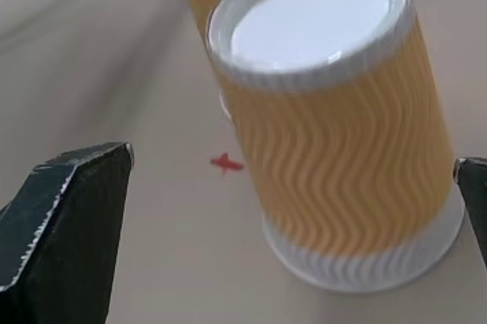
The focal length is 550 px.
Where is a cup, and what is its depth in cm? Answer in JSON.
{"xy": [319, 51], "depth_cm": 12.6}
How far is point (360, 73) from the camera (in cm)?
12.4
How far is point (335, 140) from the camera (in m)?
0.133
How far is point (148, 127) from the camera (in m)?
0.254
